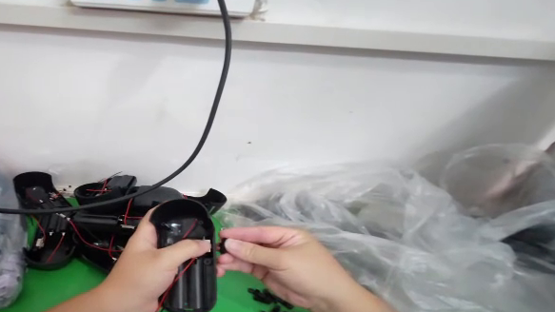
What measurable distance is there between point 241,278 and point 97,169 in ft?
1.048

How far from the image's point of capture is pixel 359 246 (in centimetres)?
33.1

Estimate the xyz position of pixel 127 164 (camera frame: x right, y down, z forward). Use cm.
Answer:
(-23.9, 1.2, 45.0)

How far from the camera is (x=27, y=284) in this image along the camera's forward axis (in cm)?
26.1

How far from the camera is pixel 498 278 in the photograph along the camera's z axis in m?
0.318

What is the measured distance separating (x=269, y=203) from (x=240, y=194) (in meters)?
0.054

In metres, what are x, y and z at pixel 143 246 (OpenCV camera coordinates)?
(-0.120, 0.111, 0.248)

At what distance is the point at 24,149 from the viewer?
385 mm

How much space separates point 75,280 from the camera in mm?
292

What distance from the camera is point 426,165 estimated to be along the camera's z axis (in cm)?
60.2

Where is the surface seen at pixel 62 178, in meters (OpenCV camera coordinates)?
(-0.355, 0.043, 0.428)

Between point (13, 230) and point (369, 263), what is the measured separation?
1.311 feet

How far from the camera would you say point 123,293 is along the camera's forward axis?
20.4cm

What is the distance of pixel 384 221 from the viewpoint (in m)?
0.507

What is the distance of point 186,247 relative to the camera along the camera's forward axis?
247mm

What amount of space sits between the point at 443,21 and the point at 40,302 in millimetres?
628

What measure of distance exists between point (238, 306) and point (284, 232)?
0.141 metres
